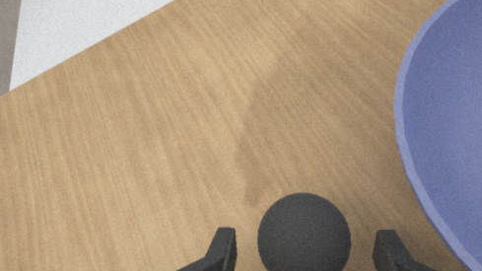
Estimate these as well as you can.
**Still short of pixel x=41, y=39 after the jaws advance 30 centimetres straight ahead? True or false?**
False

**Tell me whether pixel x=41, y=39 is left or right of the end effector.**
Left

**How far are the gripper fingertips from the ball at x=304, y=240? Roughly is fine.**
3 centimetres

